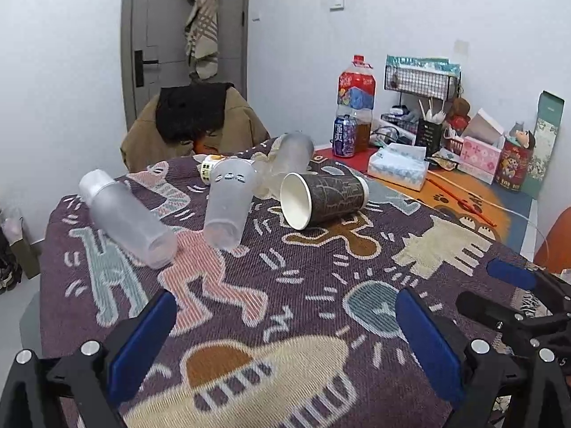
Would it be false to say the tissue pack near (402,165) is to the right of the dark paper cup from the camera's view?
No.
A hand sweeping in sideways from the left side of the frame would come level with which one first, the dark paper cup or the tissue pack?
The dark paper cup.
Dragging both straight at the camera, does the tissue pack reach it before the dark paper cup?
No.
